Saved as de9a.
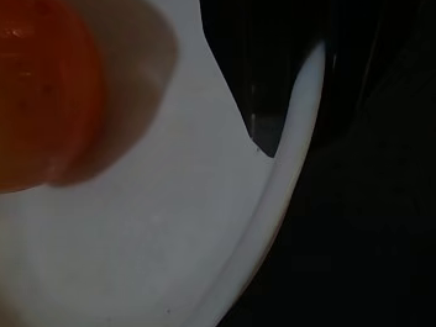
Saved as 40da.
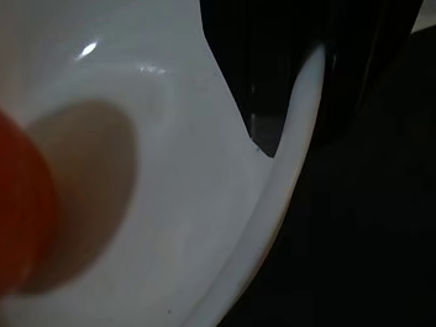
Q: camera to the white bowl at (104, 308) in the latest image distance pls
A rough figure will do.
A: about 13cm
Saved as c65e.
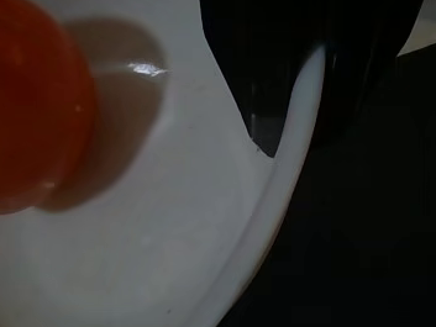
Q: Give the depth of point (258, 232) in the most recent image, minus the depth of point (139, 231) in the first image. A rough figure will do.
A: -6cm
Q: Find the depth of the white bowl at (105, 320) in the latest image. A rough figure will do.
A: about 13cm
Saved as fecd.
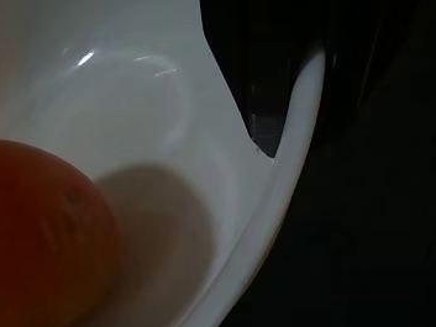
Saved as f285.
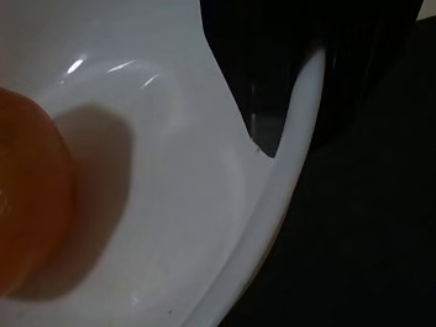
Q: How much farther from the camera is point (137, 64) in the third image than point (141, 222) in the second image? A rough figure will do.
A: 2cm
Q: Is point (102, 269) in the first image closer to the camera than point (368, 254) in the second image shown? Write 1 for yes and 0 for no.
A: 1
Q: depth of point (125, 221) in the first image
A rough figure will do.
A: about 14cm
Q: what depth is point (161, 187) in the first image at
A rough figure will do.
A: about 13cm
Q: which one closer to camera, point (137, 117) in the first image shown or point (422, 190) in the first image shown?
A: point (137, 117) in the first image shown
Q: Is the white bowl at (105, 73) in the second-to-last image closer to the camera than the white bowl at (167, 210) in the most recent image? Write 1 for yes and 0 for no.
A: 0
